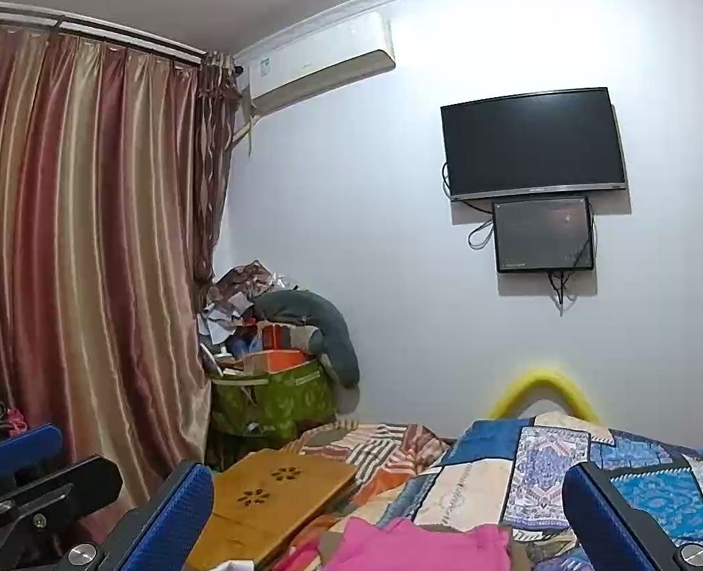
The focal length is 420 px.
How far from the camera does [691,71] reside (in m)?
1.157

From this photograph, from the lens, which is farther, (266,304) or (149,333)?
(266,304)

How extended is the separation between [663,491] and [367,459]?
0.824m

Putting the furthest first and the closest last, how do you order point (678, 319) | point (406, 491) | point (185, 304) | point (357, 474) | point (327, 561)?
point (185, 304)
point (678, 319)
point (357, 474)
point (406, 491)
point (327, 561)

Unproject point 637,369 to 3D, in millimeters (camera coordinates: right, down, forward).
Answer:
(1144, 299, 1370)

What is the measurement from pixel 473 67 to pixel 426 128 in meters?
0.375

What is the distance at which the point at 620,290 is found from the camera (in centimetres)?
140.7

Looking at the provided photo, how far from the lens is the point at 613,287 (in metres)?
1.424

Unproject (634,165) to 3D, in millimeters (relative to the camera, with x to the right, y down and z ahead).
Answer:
(1105, -535, 1351)

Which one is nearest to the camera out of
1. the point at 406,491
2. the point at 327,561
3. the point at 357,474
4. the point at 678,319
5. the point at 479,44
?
the point at 327,561

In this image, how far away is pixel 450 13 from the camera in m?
1.706

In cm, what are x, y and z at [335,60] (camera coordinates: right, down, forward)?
(-10.1, -114.4, 189.5)

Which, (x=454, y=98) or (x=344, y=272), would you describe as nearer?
(x=454, y=98)

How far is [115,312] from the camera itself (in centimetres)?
167.6

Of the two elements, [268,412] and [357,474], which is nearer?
[357,474]

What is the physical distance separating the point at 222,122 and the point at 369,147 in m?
0.974

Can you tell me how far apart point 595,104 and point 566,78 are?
0.652 feet

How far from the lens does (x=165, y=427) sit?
168.2 centimetres

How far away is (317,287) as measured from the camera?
84.33 inches

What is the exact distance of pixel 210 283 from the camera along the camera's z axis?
7.580 ft

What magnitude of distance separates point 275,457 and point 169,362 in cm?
95.7

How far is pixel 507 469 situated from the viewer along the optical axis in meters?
0.772

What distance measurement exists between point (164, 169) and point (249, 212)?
1.910 ft
